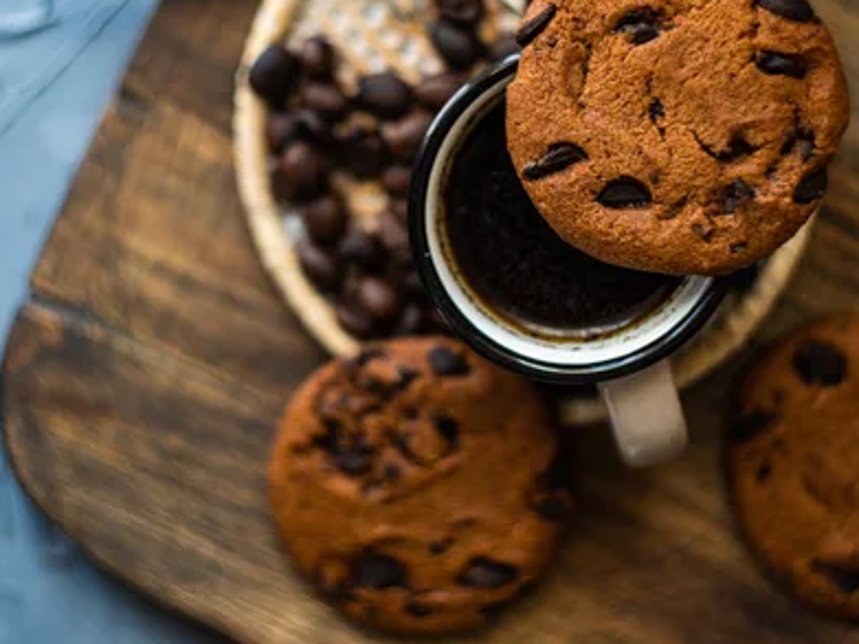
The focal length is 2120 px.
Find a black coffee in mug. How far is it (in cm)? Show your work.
Position in the image: (530, 249)
Endpoints: (449, 172), (618, 328)
Size in the image = sqrt((618 - 449)^2 + (328 - 172)^2) = 230 px
Physical size ≈ 5.3 cm
Depth = focal length * physical size / size in the image = 2120 * 5.3 / 230 = 48.9 cm
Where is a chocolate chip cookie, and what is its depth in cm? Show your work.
Position in the image: (675, 106)
Endpoints: (517, 36), (824, 163)
Size in the image = sqrt((824 - 517)^2 + (163 - 36)^2) = 332 px
Physical size ≈ 7.0 cm
Depth = focal length * physical size / size in the image = 2120 * 7.0 / 332 = 44.7 cm
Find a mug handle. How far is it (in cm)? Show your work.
Position in the image: (646, 416)
Endpoints: (640, 372), (655, 464)
Size in the image = sqrt((655 - 640)^2 + (464 - 372)^2) = 93 px
Physical size ≈ 2.1 cm
Depth = focal length * physical size / size in the image = 2120 * 2.1 / 93 = 47.9 cm
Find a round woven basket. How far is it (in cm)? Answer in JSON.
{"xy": [400, 47], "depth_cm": 53.2}
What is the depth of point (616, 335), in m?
0.481
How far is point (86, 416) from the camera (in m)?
0.533
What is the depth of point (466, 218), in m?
0.494
